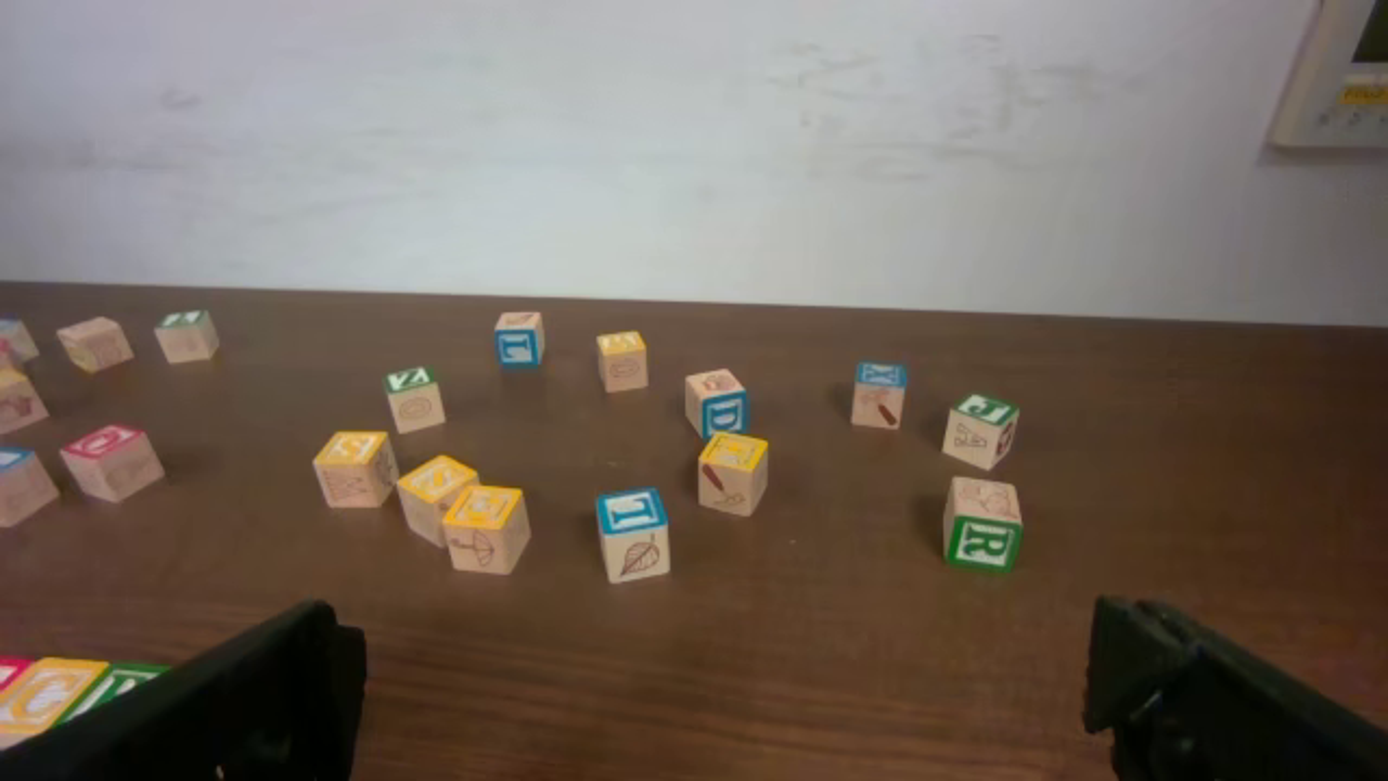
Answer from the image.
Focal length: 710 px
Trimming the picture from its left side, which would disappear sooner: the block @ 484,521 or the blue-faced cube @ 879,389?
the block

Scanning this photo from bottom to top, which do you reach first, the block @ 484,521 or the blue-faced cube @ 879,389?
the block

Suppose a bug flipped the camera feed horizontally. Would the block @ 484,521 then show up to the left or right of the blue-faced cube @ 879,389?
right

